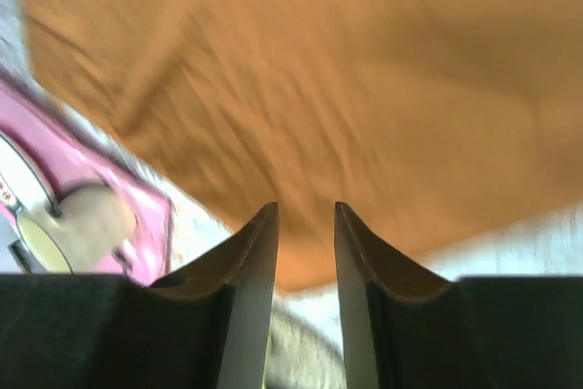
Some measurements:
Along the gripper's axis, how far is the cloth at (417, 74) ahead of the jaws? approx. 0.085 m
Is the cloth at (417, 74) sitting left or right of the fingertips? right
